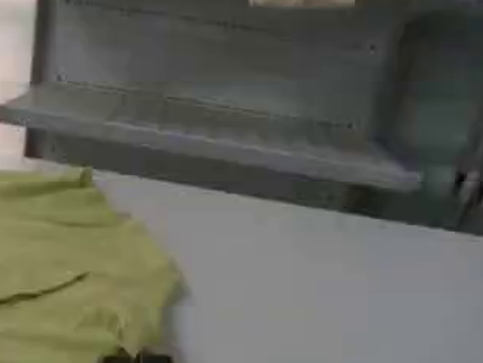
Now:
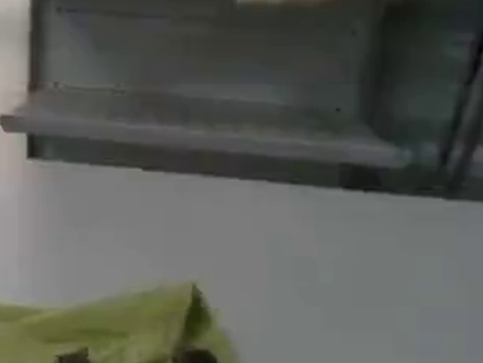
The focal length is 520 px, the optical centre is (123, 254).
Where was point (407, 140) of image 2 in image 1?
[420, 163]
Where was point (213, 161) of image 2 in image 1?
[216, 170]
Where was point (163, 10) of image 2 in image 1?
[175, 9]
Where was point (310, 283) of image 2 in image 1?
[289, 324]
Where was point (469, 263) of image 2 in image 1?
[477, 311]
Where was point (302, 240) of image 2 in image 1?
[289, 269]
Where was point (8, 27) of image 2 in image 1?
[12, 14]
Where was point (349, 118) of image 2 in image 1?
[361, 136]
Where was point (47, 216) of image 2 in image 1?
[3, 220]
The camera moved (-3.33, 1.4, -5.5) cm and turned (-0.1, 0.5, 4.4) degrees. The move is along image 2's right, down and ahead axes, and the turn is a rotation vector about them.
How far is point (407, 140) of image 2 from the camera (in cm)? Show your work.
In image 1: (420, 163)
Lens distortion: small
Without the rotation = (420, 163) rotated by (0.1, -0.5, -4.4) degrees = (406, 140)
Shift in x = 406 − 407 = -1 px, too small to triangulate
Depth by eye ≈ 119.8 cm
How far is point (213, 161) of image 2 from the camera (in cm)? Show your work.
In image 1: (216, 170)
Lens distortion: small
Without the rotation = (216, 170) rotated by (0.1, -0.5, -4.4) degrees = (205, 162)
Shift in x = 205 − 213 = -8 px, too small to triangulate
Depth by eye ≈ 148.7 cm
